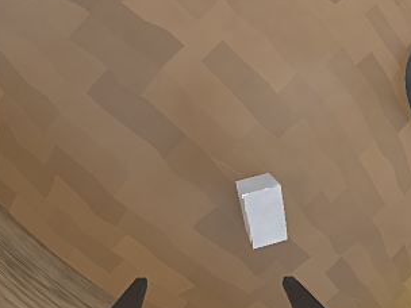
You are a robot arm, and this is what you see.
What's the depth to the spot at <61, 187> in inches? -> 7 inches
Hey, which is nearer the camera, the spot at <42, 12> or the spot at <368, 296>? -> The spot at <42, 12>
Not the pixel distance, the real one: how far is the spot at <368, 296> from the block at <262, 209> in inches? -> 9 inches
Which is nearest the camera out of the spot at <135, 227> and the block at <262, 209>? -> The block at <262, 209>
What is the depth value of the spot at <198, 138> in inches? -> 7 inches
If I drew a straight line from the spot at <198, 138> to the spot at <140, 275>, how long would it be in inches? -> 6 inches
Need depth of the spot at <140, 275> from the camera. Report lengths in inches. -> 8 inches
